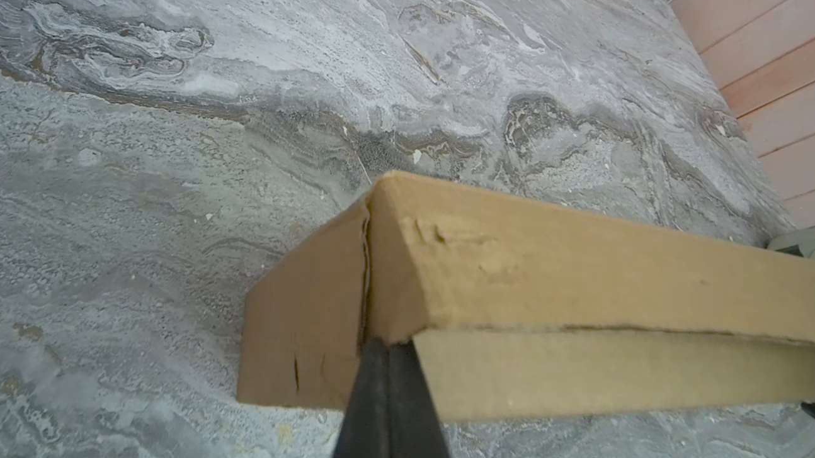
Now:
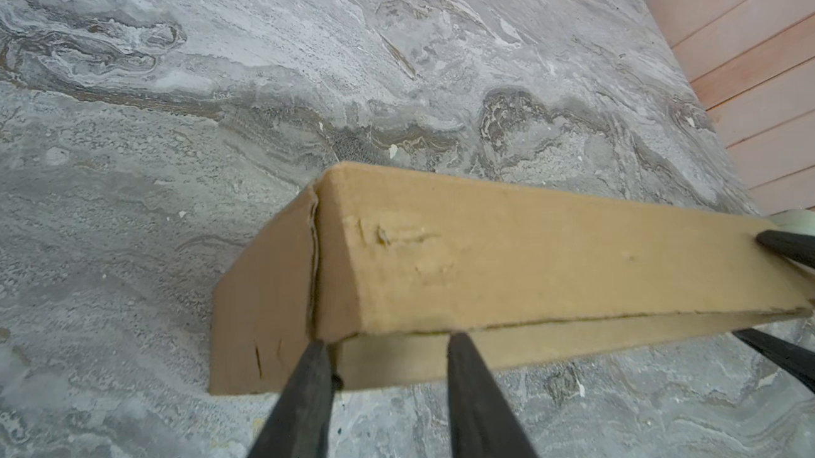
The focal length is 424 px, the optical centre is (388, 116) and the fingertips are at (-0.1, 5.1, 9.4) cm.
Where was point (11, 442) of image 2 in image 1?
[42, 441]
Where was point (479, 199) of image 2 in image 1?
[533, 213]
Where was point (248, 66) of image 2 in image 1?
[273, 70]
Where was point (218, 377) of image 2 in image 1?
[246, 385]
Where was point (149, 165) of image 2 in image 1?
[177, 167]
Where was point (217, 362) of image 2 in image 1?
[246, 369]
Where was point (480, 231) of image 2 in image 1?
[539, 241]
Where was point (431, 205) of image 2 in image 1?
[485, 214]
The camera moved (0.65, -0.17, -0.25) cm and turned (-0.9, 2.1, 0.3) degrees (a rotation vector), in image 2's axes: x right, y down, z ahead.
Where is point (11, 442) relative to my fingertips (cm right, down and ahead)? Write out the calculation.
Same point in image 1: (42, 441)
Lens distortion: small
Without the rotation = (42, 441) rotated by (0.9, -2.1, -0.3) degrees = (21, 442)
Parallax in x = 21 − 11 = 10 px
Pixels from centre = 21 − 388 = -367 px
Depth = (focal length × move right − pixels from centre × move ahead) ÷ parallax = (424 × 0.65 − (-367) × (-0.25)) ÷ 10 = (275.6 − 91.75) ÷ 10 = 183.85 ÷ 10 = 18.4 cm
Right of the camera ≈ -16.4 cm
Down from the camera ≈ 13.3 cm
Offset = (right, down, depth) − fingertips = (-16.4, 13.3, 18.4) − (-0.1, 5.1, 9.4) = (-16.3, 8.2, 9.0) cm
Would closing now pinch that exact spot? no
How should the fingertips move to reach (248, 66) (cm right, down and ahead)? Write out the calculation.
Same point in image 1: (273, 70)
Lens distortion: small
Without the rotation = (273, 70) rotated by (0.9, -2.1, -0.3) degrees = (256, 63)
Parallax in x = 256 − 248 = 8 px, too small to triangulate
Estimated depth ≈ 31.3 cm
Right of the camera ≈ -10.3 cm
Down from the camera ≈ -3.5 cm
Offset = (right, down, depth) − fingertips = (-10.3, -3.5, 31.3) − (-0.1, 5.1, 9.4) = (-10.2, -8.6, 21.9) cm
Would closing now pinch that exact spot? no
